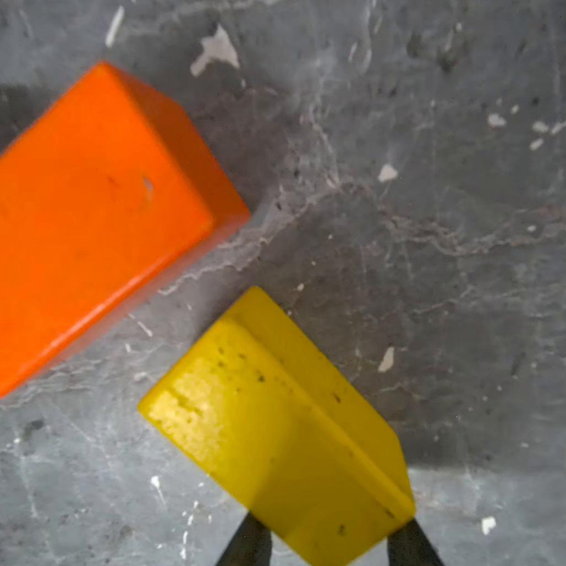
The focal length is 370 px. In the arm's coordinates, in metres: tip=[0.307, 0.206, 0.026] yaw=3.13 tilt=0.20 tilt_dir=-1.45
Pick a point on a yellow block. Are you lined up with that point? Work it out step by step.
Yellow block: pixel (255, 405)
Going straight down, the gripper lands at: (338, 524)
Error right in the picture ~ -0.017 m
Error up in the picture ~ 0.038 m
Picture right, in the arm's axes = (cos(yaw), sin(yaw)) = (cos(3.13), sin(3.13)) = (-1.000, 0.012)
Picture up, in the arm's axes = (-sin(yaw), cos(yaw)) = (-0.012, -1.000)
Move = error right * picture right + error up * picture up = -0.017 * (-1.000, 0.012) + 0.038 * (-0.012, -1.000) = (0.017, -0.038) m
Goal = tip + move = (0.307, 0.206) + (0.017, -0.038) = (0.324, 0.168) m
Length of the move = sqrt(0.017**2 + (-0.038)**2) = 0.042 m
Lined up (within 0.02 m)? 0.042 >= 0.02, so no
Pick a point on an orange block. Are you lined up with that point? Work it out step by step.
Orange block: pixel (105, 201)
Going straight down, the gripper lands at: (338, 524)
Error right in the picture ~ -0.040 m
Error up in the picture ~ 0.075 m
Picture right, in the arm's axes = (cos(yaw), sin(yaw)) = (cos(3.13), sin(3.13)) = (-1.000, 0.012)
Picture up, in the arm's axes = (-sin(yaw), cos(yaw)) = (-0.012, -1.000)
Move = error right * picture right + error up * picture up = -0.040 * (-1.000, 0.012) + 0.075 * (-0.012, -1.000) = (0.039, -0.075) m
Goal = tip + move = (0.307, 0.206) + (0.039, -0.075) = (0.346, 0.131) m
Length of the move = sqrt(0.039**2 + (-0.075)**2) = 0.085 m
Lined up (within 0.02 m)? 0.085 >= 0.02, so no
